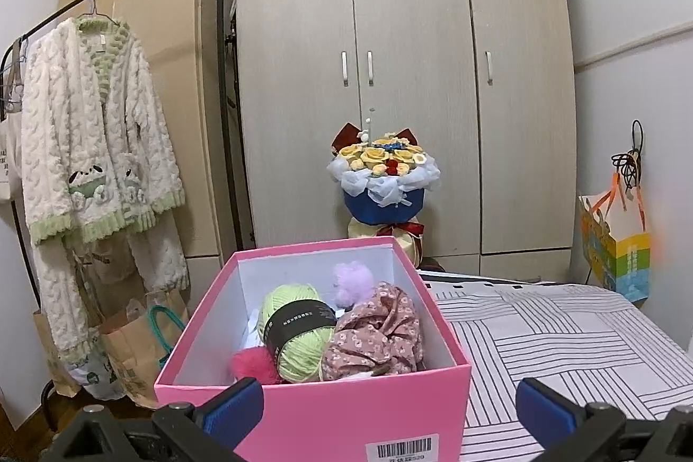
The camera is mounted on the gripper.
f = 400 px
Query: If rows were numbered upward starting from the bottom edge, which of the flower bouquet or the green yarn ball would be in a higher-numbered row?
Result: The flower bouquet.
Query: A rangefinder aimed at the green yarn ball accidentally measured the flower bouquet instead. Is the resulting reading for the green yarn ball too low or too high?
Result: Too high.
Query: If something moved straight from the lens to each object at the same pace, which trip, to the flower bouquet or the green yarn ball, would be quicker?
Result: The green yarn ball.
